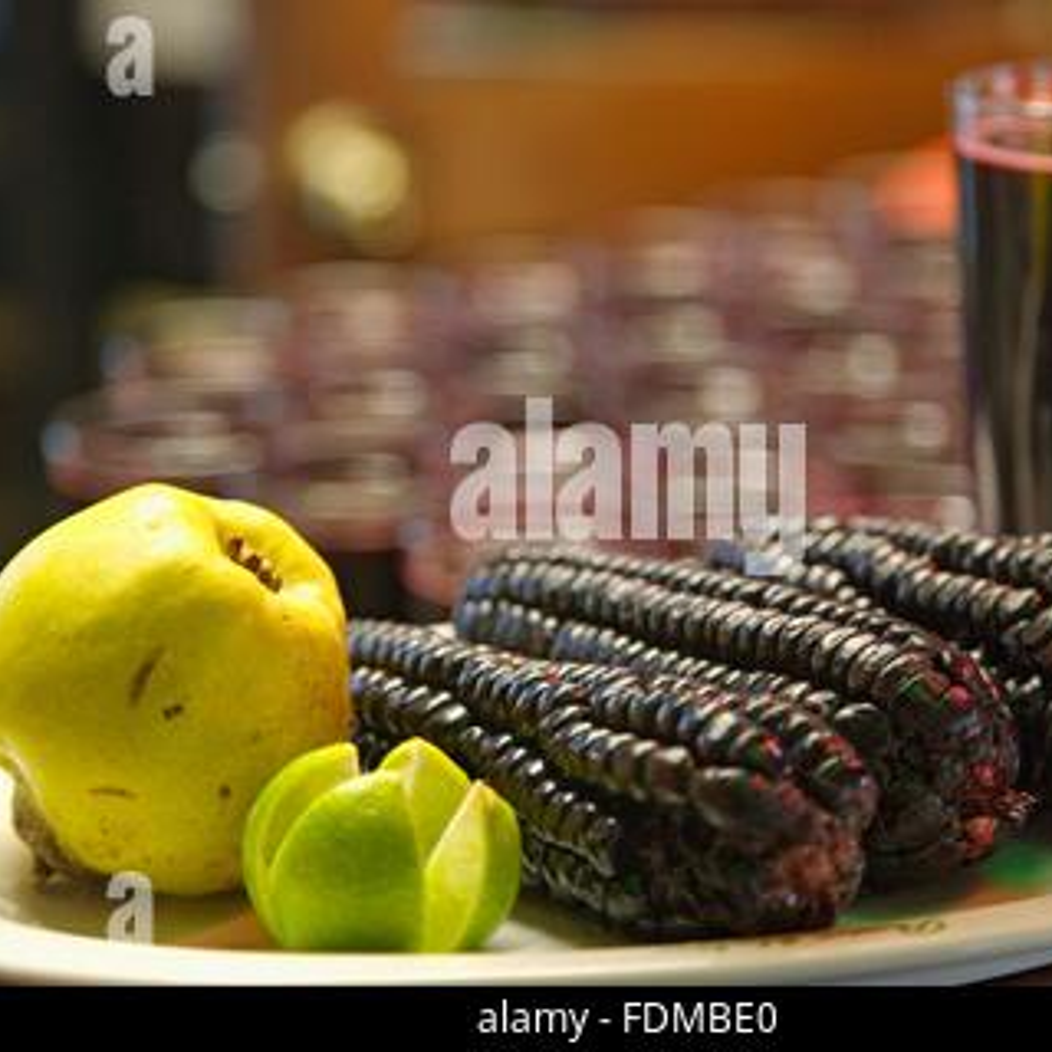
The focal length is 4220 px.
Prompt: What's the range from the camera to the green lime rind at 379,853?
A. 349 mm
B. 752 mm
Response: B.

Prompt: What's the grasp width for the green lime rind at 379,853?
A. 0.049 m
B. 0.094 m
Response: A.

